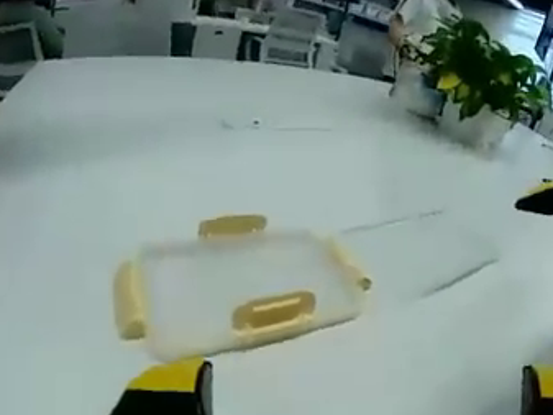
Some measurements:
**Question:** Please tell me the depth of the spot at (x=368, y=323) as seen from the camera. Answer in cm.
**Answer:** 25.6

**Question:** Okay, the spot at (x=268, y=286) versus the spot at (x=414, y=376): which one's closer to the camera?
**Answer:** spot at (x=414, y=376)

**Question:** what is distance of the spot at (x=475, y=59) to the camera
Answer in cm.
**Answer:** 68.2

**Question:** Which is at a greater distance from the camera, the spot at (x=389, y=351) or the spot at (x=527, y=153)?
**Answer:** spot at (x=527, y=153)

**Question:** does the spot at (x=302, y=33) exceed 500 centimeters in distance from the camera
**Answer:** no

